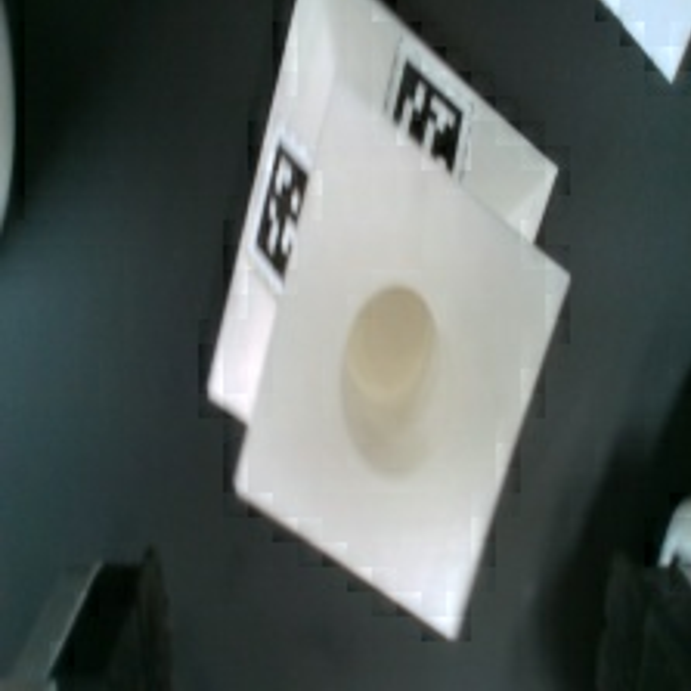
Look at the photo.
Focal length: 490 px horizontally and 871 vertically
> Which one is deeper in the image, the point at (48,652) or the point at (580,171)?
The point at (580,171).
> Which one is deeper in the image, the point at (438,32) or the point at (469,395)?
The point at (438,32).
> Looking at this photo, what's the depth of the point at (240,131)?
161 millimetres.
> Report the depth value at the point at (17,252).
166 millimetres.
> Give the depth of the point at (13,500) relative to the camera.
181 millimetres.
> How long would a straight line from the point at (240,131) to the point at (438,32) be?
67 millimetres.
